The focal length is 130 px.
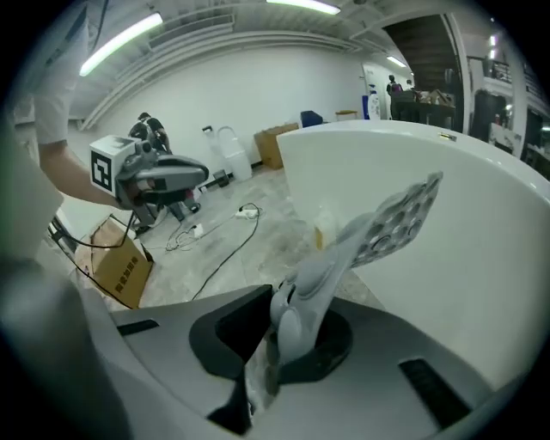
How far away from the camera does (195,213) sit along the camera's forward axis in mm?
1665

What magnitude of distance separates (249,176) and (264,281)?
189.9 cm

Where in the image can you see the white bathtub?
[481, 224]

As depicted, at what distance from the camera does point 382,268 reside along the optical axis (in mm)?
343

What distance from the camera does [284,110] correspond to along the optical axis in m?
2.239

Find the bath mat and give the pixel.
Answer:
(391,223)

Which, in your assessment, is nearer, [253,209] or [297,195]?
[297,195]

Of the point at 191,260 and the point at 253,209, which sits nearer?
the point at 191,260

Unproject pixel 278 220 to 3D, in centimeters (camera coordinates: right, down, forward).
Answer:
(1.8, -0.6, 102.5)

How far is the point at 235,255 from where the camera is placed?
845 mm

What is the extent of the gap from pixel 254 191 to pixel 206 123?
1785 millimetres

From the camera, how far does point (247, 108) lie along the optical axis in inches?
79.49

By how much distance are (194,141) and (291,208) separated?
2362mm

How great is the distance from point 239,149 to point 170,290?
221.8 cm

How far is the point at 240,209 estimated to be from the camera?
1.244 m

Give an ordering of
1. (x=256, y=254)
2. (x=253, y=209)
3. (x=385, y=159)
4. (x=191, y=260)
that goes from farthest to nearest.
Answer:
(x=253, y=209), (x=191, y=260), (x=256, y=254), (x=385, y=159)

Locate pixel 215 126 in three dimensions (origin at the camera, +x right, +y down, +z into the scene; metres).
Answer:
(-1.139, -1.782, 2.007)

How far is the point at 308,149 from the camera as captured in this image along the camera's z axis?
0.482 meters

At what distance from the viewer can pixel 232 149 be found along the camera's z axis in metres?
2.043
